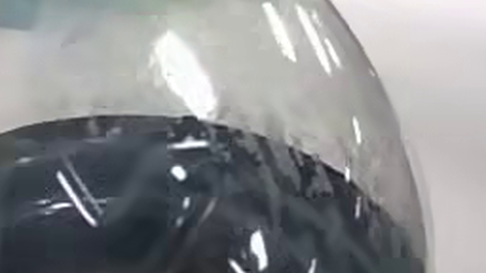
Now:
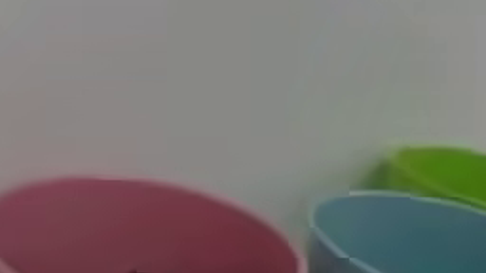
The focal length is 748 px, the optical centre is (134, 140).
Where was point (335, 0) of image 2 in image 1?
out of view
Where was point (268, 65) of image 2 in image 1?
out of view
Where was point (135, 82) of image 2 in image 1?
out of view
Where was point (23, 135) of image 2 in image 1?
out of view
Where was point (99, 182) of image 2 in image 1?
out of view
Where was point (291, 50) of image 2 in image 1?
out of view
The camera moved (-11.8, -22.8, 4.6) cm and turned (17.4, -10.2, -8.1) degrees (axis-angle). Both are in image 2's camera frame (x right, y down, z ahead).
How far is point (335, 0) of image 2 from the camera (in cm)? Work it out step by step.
Match in image 1: out of view, so can't triangulate
Depth by eye ≈ 51.7 cm
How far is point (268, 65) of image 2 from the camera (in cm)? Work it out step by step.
Match in image 1: out of view, so can't triangulate
Depth by eye ≈ 50.2 cm
